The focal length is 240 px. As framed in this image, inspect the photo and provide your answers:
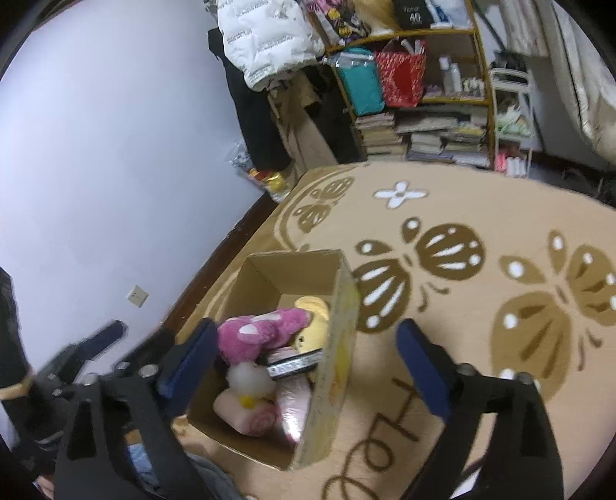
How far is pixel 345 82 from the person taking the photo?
0.829 metres

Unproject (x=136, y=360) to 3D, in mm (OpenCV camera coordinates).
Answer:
(-96, 59, 98)

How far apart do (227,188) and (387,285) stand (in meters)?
1.139

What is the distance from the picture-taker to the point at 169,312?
3.589 feet

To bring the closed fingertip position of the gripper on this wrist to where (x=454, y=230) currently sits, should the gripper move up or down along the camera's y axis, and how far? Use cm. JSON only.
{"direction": "up", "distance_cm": 7.8}

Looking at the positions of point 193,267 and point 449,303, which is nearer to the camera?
point 449,303

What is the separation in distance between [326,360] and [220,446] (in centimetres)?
25.0

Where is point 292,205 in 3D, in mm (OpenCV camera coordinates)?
(-38, -127, 604)

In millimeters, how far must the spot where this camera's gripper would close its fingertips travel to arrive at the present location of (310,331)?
170

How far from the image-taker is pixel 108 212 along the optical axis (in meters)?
0.766

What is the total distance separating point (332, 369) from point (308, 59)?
0.932 m

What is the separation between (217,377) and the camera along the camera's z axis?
0.254 metres

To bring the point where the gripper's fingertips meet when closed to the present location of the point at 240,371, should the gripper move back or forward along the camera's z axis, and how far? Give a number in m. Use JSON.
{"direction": "forward", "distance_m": 0.105}

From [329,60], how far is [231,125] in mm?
641

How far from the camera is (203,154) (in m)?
1.064

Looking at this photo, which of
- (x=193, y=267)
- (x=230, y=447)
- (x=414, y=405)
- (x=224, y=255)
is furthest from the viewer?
(x=224, y=255)

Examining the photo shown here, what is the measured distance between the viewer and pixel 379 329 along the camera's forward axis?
1.002 feet

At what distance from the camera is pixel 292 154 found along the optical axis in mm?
1148

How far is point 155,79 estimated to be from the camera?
2.384 ft

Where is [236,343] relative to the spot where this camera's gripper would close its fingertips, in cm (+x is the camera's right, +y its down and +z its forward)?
(-7.5, 5.6, 9.9)

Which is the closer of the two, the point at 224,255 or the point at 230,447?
the point at 230,447

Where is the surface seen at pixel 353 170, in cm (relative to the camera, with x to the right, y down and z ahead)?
(12.2, -22.5, 59.8)

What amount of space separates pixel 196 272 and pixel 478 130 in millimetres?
1608

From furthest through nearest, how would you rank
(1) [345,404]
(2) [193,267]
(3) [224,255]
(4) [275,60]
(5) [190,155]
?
(3) [224,255]
(2) [193,267]
(5) [190,155]
(4) [275,60]
(1) [345,404]

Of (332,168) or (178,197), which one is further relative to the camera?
(178,197)

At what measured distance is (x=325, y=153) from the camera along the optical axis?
113.9 centimetres

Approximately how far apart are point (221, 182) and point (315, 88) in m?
0.710
